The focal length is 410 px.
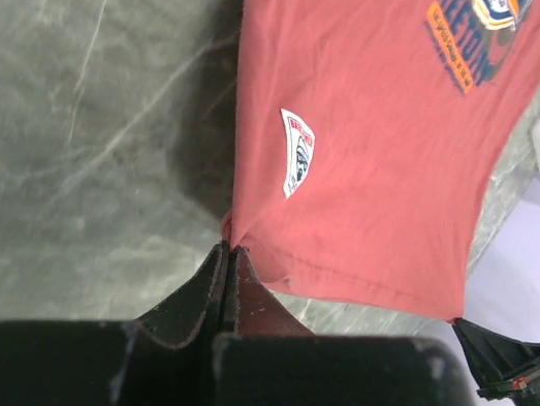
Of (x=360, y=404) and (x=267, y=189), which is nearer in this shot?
(x=360, y=404)

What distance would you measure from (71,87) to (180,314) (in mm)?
142

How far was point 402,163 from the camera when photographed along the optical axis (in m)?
0.380

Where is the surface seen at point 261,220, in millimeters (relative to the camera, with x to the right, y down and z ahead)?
(-6, 12, 268)

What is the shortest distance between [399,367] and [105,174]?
0.203 meters

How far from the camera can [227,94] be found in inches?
9.33

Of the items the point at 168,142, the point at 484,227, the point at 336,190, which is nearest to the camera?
the point at 168,142

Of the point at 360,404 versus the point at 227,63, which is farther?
the point at 227,63

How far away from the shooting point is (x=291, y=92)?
247 millimetres

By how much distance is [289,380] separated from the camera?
3.1 cm

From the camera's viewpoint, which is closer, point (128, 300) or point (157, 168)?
point (157, 168)

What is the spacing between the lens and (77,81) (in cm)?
17.9

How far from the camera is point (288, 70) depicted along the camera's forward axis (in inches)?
9.42

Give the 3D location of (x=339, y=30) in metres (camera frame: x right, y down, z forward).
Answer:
(0.044, -0.110, 0.259)

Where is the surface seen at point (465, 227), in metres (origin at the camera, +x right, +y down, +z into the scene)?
(0.257, 0.033, 0.544)

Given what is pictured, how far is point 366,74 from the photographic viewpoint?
294 mm

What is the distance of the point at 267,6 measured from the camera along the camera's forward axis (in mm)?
210

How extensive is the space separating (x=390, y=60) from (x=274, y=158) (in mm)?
138

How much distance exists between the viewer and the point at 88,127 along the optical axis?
192 mm

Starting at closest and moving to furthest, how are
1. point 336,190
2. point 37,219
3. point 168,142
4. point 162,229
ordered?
1. point 37,219
2. point 168,142
3. point 162,229
4. point 336,190

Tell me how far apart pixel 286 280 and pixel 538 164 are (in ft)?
2.144

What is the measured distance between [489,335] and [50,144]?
546mm

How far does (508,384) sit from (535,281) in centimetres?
37.4
